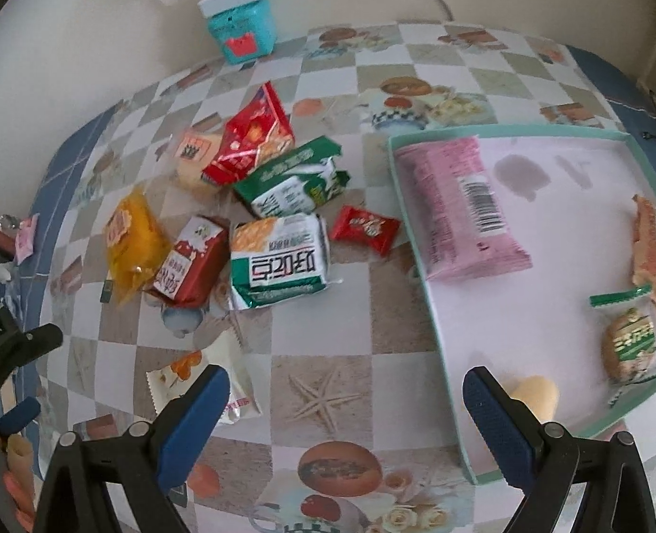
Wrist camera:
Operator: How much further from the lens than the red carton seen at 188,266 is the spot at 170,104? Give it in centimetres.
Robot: 14.7 centimeters.
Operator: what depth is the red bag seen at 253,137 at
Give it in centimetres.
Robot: 18.7 centimeters.
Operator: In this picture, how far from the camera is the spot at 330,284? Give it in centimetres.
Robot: 19.6 centimeters.
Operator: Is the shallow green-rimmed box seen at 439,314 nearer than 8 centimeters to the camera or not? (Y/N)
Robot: N.
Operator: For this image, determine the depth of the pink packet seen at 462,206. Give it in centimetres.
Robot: 15.4 centimeters.
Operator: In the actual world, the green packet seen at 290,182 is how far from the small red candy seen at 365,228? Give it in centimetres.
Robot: 5.7 centimeters.
